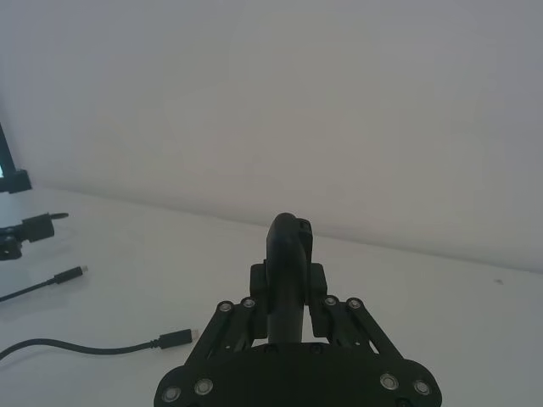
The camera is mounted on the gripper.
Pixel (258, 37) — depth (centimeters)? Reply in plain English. The distance between the lens and pixel (258, 37) is 40.7 cm.
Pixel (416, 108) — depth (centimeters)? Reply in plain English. The distance between the lens and pixel (416, 108) is 37.3 cm.
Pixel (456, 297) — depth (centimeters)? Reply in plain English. The distance between the lens and pixel (456, 297) is 31.7 cm.
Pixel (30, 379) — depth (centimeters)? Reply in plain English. The distance between the lens and pixel (30, 379) is 26.5 cm.
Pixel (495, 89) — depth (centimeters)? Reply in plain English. The distance between the lens and pixel (495, 89) is 34.1 cm.
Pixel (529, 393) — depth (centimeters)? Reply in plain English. The distance between the lens and pixel (529, 393) is 24.5 cm.
